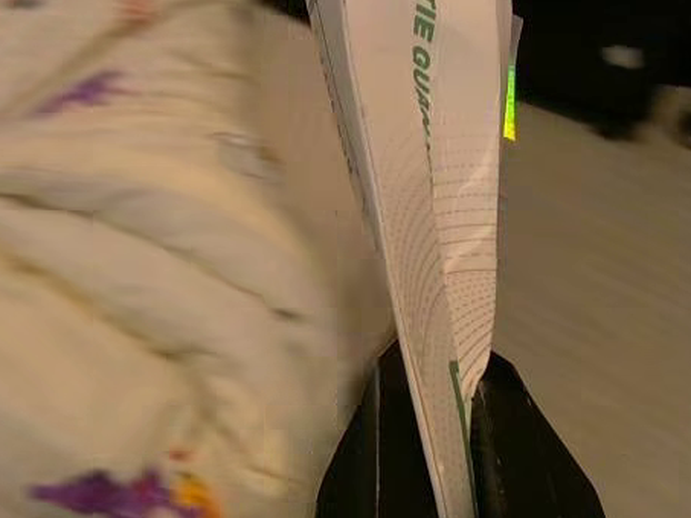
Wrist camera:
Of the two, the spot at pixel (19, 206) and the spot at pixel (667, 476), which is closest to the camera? spot at pixel (19, 206)
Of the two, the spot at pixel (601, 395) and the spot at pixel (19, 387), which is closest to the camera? spot at pixel (19, 387)
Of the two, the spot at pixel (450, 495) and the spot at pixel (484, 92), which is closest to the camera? spot at pixel (450, 495)
